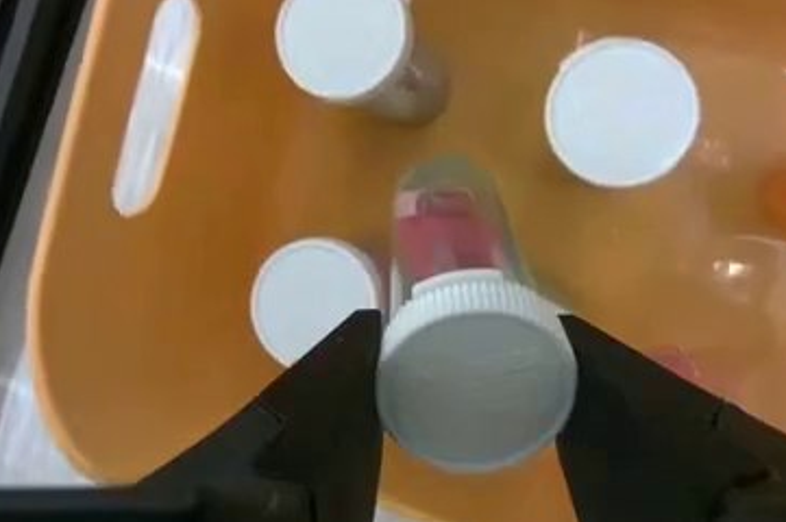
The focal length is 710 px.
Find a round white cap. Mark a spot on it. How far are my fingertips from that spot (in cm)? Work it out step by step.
Where the fingertips would meet: pixel (470, 343), depth ≈ 11.0 cm
Round white cap: pixel (318, 281), depth ≈ 14.0 cm
Forward = object depth − fingertip depth = 14.0 − 11.0 = 3.0 cm
Right of the fingertips ≈ -2.7 cm
Down from the fingertips ≈ -0.7 cm
Distance = √(forward² + right² + down²) = √(3.0² + (-2.7)² + (-0.7)²) = 4.1 cm
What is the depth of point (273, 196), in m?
0.195
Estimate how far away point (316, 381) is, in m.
0.081
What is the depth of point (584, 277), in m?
0.189
